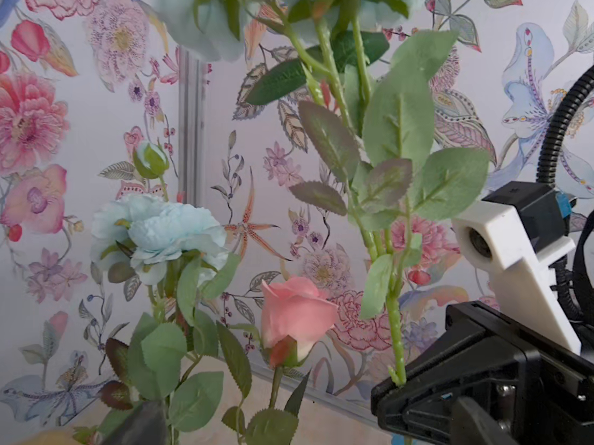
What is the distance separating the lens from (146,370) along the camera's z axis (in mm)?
235

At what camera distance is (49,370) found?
598 millimetres

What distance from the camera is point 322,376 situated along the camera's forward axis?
0.821 meters

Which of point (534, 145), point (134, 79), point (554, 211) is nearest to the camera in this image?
point (554, 211)

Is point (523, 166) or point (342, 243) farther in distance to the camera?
point (342, 243)

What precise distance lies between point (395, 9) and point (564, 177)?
55.8 cm

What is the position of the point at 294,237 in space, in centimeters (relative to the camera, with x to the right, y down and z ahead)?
(-0.3, 2.8, 76.0)

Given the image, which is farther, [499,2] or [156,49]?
[156,49]

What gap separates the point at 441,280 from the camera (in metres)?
0.663

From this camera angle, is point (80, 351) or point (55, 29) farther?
point (80, 351)

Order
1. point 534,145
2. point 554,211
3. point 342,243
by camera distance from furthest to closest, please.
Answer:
point 342,243 > point 534,145 > point 554,211

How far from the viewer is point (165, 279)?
27.6 centimetres

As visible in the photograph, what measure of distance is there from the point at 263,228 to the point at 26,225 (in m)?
0.405

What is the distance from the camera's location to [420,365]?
0.665ft

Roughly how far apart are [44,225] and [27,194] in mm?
52

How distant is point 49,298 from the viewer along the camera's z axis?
0.569 metres

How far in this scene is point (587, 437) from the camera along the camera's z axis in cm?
16.6

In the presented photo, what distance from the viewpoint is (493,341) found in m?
0.199

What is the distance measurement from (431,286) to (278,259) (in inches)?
12.43

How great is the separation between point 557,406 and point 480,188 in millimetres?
115

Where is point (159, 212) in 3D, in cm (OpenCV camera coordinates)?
(-10.1, -0.7, 27.1)

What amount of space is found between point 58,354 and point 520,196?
2.275 feet

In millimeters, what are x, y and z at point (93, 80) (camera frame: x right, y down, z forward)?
(-311, -205, 562)
